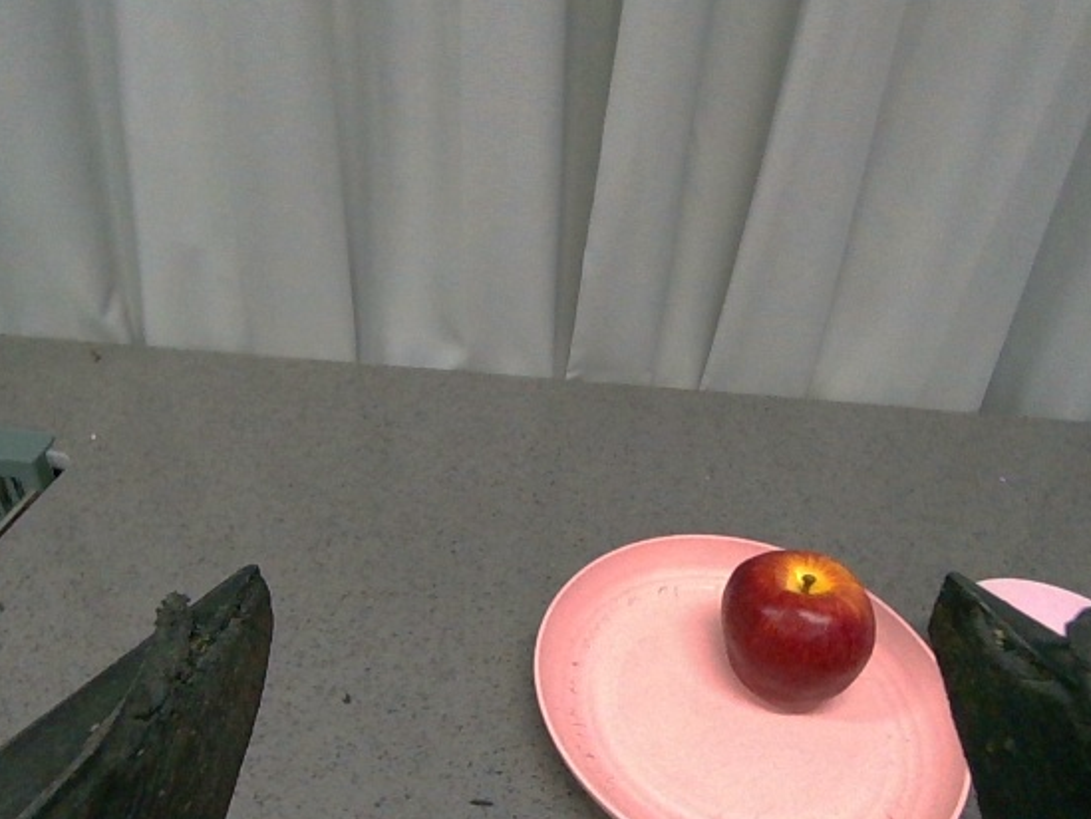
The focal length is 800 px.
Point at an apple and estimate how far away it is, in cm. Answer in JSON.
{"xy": [797, 619], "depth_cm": 39.8}
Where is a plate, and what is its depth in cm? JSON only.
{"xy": [833, 798], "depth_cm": 39.0}
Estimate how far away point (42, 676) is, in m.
0.430
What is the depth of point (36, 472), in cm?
59.1
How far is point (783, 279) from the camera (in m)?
0.675
